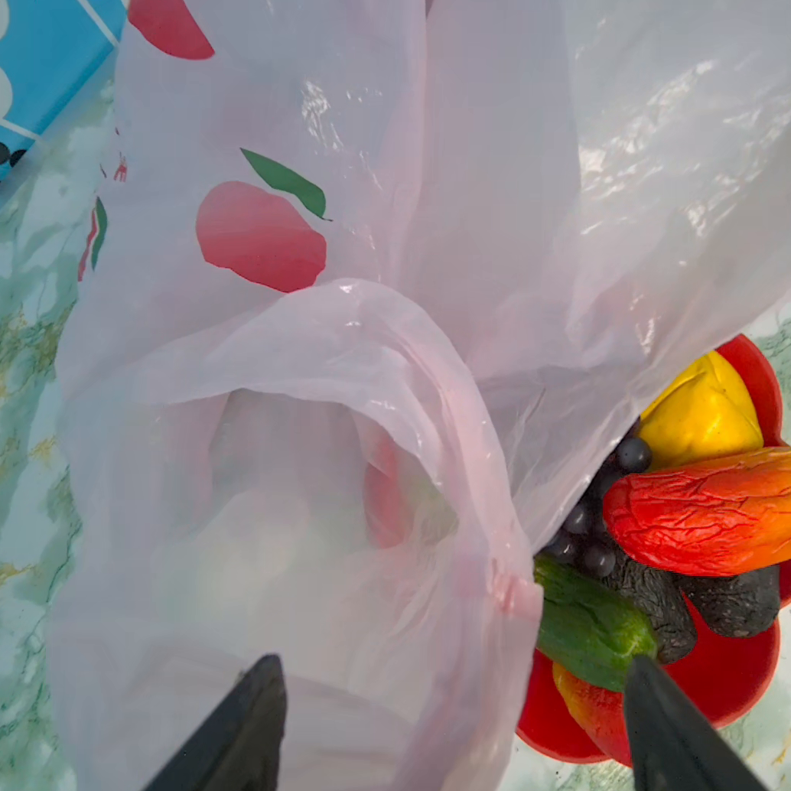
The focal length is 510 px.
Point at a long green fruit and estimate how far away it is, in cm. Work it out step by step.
Location: (595, 632)
Edges: (559, 664), (606, 588)
Span in pixels = √((606 - 559)² + (664 - 588)²) = 89 px
Actual span ≈ 4.3 cm
Depth = focal length × actual span / span in pixels = 510 × 4.3 / 89 = 24.6 cm
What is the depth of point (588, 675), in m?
0.245
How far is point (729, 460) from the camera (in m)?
0.248
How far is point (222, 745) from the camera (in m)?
0.073
